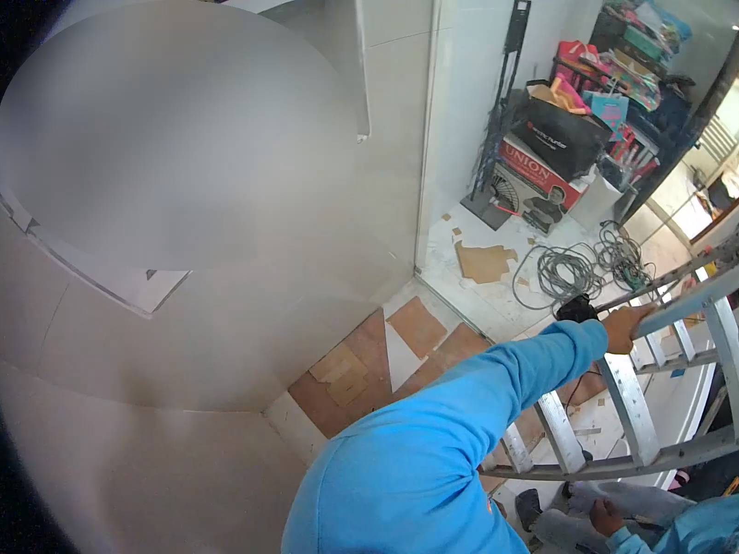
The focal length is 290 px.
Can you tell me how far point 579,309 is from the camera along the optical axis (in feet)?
4.051

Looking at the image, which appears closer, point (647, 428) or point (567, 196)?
point (647, 428)

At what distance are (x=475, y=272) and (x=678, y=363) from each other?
3.790 ft

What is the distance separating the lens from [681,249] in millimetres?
1423

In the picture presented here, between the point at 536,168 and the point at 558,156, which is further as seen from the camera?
the point at 536,168

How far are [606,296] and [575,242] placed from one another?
1.372 ft

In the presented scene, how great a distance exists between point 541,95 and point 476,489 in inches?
55.56

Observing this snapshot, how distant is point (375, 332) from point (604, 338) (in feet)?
3.781

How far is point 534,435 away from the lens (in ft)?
3.603

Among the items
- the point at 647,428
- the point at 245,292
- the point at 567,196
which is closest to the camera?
the point at 647,428

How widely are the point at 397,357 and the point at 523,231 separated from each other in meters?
1.047

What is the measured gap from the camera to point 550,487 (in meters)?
0.934

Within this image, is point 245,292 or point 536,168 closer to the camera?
point 245,292

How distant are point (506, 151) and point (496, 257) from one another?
23.66 inches

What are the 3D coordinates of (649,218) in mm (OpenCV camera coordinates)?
(2150, -461, 1373)

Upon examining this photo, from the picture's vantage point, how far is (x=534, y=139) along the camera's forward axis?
107.5 cm

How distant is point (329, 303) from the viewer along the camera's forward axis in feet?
4.343

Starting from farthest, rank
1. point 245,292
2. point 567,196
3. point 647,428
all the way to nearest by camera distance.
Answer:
point 567,196 > point 245,292 > point 647,428

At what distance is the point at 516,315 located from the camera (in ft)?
4.384

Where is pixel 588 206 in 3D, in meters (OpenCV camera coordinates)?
(1.484, -0.490, 1.488)

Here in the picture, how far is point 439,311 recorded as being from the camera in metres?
1.422

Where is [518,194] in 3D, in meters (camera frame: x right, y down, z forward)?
(0.846, -0.485, 1.435)

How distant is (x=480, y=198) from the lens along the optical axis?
1.628m
